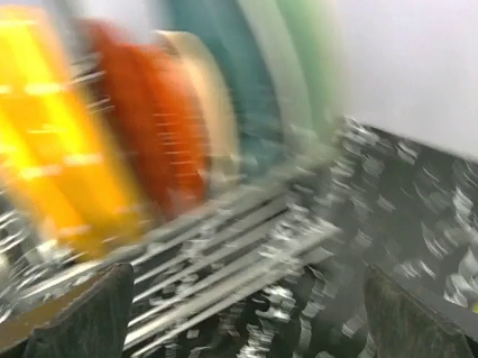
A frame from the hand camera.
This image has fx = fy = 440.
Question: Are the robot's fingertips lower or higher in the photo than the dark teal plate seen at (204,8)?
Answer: lower

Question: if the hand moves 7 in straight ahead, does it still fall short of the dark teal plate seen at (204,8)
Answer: yes

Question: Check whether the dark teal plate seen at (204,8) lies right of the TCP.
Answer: no

